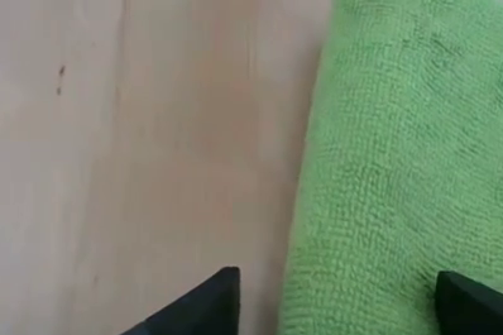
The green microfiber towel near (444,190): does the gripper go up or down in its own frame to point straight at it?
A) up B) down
A
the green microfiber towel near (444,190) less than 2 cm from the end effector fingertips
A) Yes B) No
B
